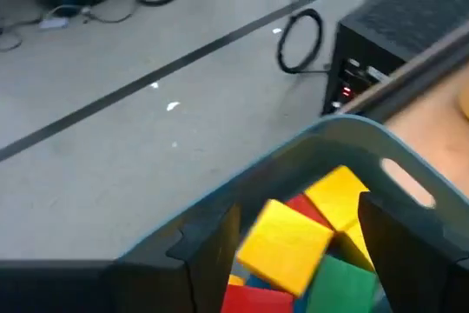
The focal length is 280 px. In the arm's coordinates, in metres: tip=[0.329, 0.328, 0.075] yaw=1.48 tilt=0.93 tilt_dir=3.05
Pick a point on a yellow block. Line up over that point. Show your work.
Yellow block: at (283, 243)
Going straight down, the gripper lands at: (295, 231)
Offset right in the image ≈ -0.006 m
Offset up in the image ≈ -0.006 m
Image right, in the arm's axes = (cos(yaw), sin(yaw)) = (cos(1.48), sin(1.48)) = (0.091, 0.996)
Image up, in the arm's axes = (-sin(yaw), cos(yaw)) = (-0.996, 0.091)
Move = offset right × image right + offset up × image up = -0.006 × (0.091, 0.996) + (-0.006) × (-0.996, 0.091) = (0.005, -0.007) m
Target = tip + move = (0.329, 0.328) + (0.005, -0.007) = (0.334, 0.321) m
Length of the move = √(0.005² + (-0.007)²) = 0.009 m
Already lined up (within 0.02 m)? 0.009 < 0.02, so yes
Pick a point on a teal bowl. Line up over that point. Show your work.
Teal bowl: at (444, 196)
Going straight down, the gripper lands at: (295, 231)
Offset right in the image ≈ 0.072 m
Offset up in the image ≈ 0.015 m
Image right, in the arm's axes = (cos(yaw), sin(yaw)) = (cos(1.48), sin(1.48)) = (0.091, 0.996)
Image up, in the arm's axes = (-sin(yaw), cos(yaw)) = (-0.996, 0.091)
Move = offset right × image right + offset up × image up = 0.072 × (0.091, 0.996) + 0.015 × (-0.996, 0.091) = (-0.008, 0.073) m
Target = tip + move = (0.329, 0.328) + (-0.008, 0.073) = (0.321, 0.401) m
Length of the move = √((-0.008)² + 0.073²) = 0.073 m
Already lined up (within 0.02 m)? 0.073 ≥ 0.02, so no
